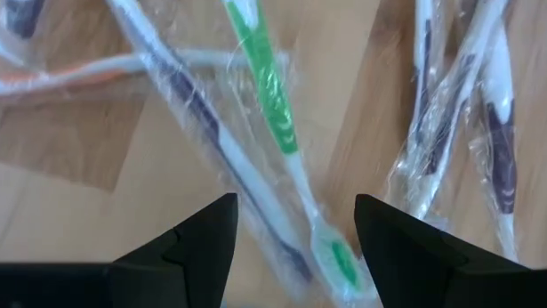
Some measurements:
The point at <439, 292> lies at roughly 6.2 centimetres from the camera.
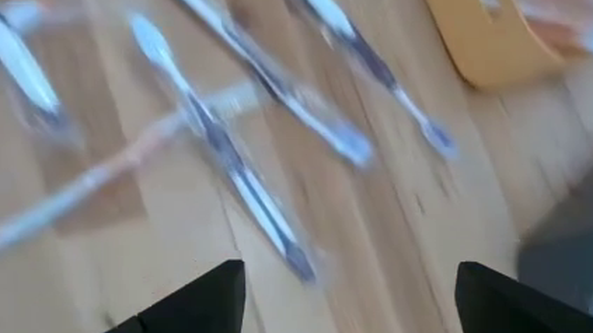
The point at <187, 213> lies at roughly 26.3 centimetres from the camera.
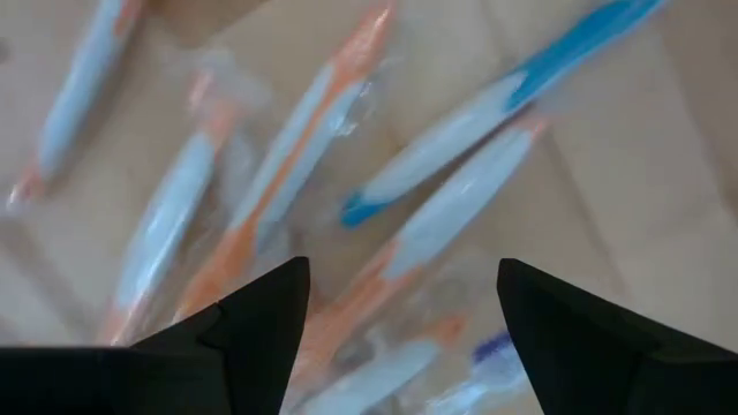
The point at <122, 143> lies at roughly 11.8 centimetres from the camera.
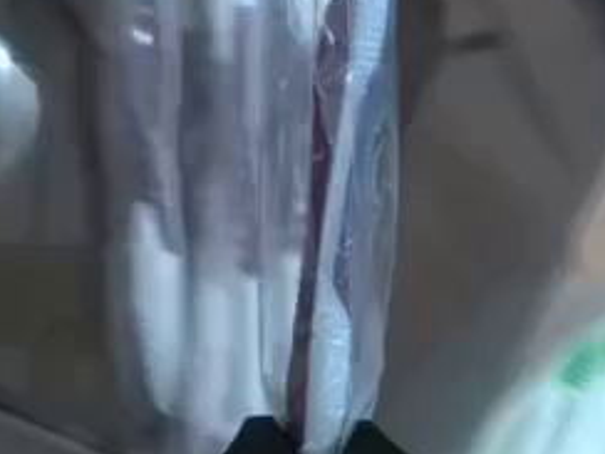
The point at <83, 117> lies at roughly 21.4 centimetres from the camera.
